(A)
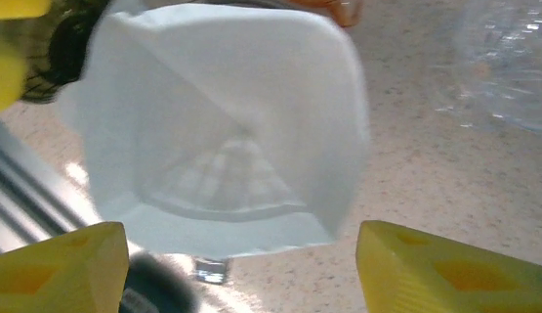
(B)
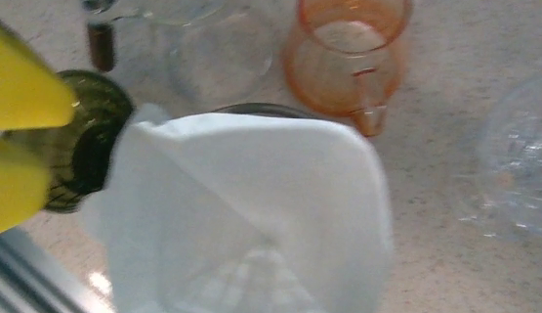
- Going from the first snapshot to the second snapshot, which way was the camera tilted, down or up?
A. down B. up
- B.
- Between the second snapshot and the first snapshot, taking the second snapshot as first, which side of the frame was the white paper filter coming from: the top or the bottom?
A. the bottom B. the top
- A.
